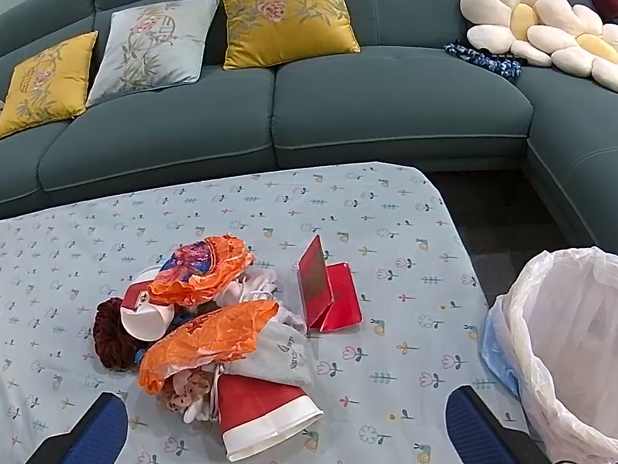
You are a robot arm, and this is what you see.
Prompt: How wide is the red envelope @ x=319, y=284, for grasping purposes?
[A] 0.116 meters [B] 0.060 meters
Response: B

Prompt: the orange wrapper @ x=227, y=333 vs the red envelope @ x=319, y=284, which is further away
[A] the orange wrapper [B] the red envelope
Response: B

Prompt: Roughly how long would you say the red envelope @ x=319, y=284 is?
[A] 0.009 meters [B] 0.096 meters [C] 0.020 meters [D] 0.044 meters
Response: B

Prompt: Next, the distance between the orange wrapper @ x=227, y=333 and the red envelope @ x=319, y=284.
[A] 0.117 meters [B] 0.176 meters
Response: A

